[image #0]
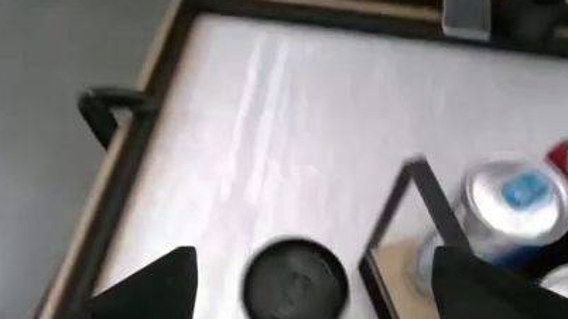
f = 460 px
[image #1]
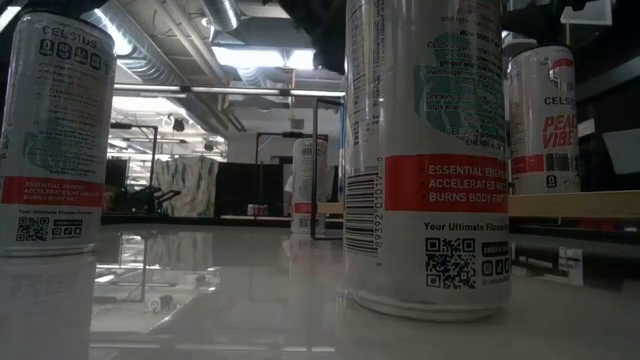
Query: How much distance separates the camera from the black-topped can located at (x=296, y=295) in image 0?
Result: It's about 22.3 cm away.
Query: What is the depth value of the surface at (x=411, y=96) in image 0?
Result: The depth is 47.9 cm.
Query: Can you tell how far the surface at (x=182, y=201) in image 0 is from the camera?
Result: About 41.7 cm from the camera.
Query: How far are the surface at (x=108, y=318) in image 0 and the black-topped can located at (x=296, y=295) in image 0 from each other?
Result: 16.5 cm
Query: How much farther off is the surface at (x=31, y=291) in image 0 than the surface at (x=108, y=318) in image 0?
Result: 111.8 cm, approximately.
